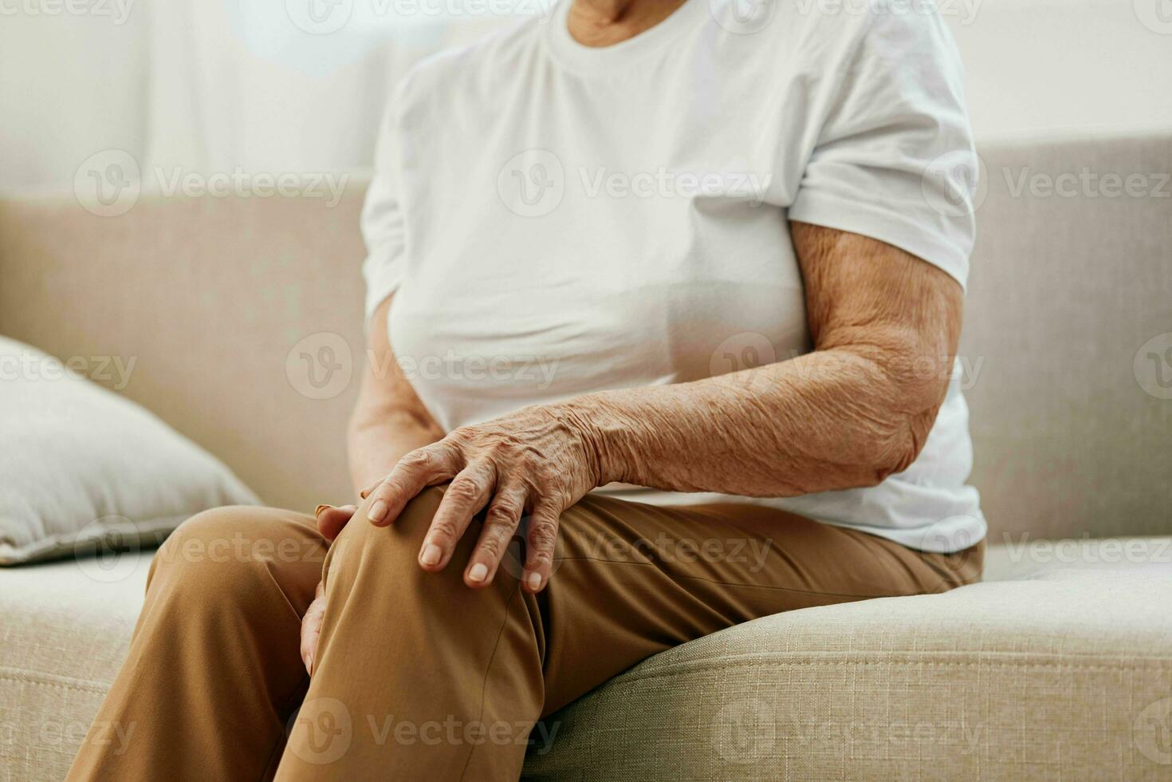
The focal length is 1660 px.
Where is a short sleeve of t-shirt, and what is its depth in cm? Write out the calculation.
Location: (897, 144)
Edge pixels: (897, 4), (897, 245)
Apparent span = 245 - 4 = 241 px
Physical span ≈ 17.5 cm
Depth = focal length · physical span / apparent span = 1660 · 17.5 / 241 = 120.5 cm
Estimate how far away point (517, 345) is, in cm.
129.8
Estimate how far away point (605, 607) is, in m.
1.059
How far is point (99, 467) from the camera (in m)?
1.493
